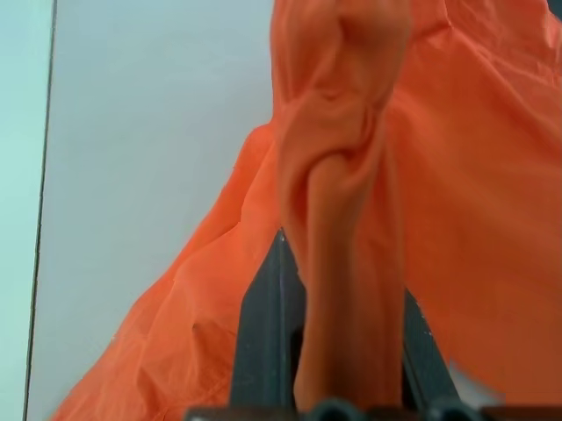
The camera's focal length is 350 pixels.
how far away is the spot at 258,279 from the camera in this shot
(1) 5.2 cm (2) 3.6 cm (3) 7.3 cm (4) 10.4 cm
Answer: 3
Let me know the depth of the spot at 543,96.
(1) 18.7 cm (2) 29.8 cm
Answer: 1
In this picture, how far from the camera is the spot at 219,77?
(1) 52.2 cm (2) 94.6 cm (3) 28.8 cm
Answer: 3
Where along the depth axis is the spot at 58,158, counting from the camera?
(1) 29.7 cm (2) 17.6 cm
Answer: 1
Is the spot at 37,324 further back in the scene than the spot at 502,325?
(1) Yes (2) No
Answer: 1
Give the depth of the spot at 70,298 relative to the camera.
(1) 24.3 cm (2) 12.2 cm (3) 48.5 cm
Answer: 1
